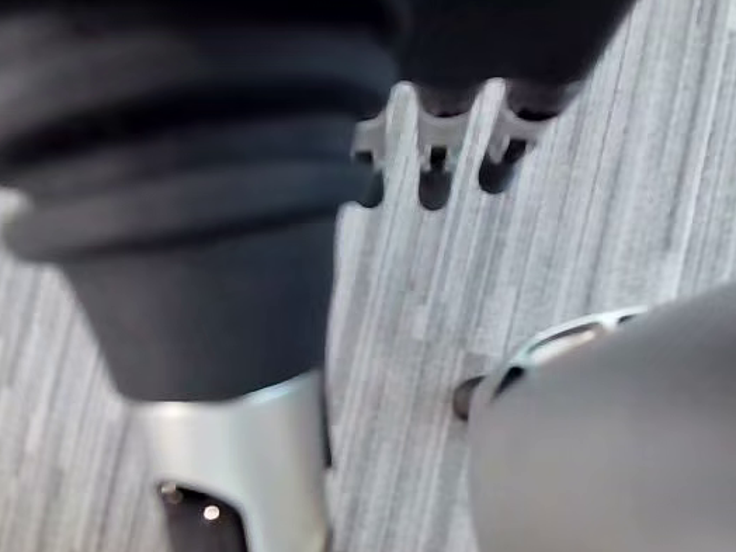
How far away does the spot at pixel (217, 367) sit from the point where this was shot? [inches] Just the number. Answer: 3.3
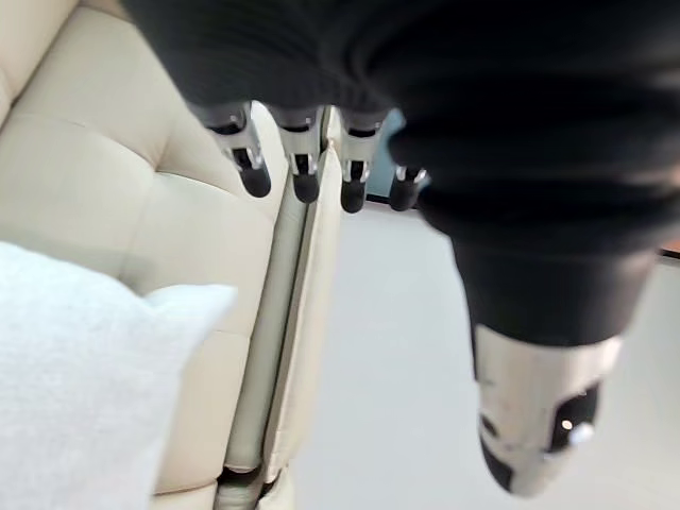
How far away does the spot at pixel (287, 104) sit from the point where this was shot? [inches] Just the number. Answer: 3.0
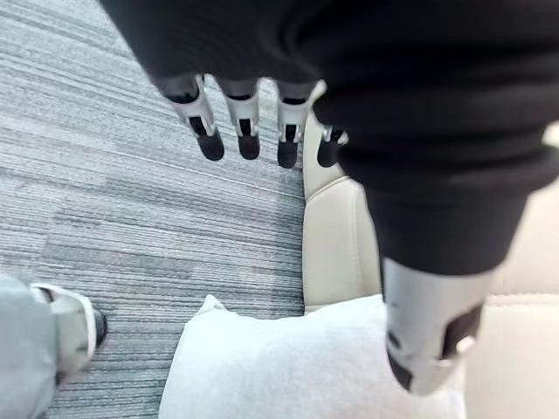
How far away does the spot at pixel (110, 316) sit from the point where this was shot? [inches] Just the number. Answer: 14.5
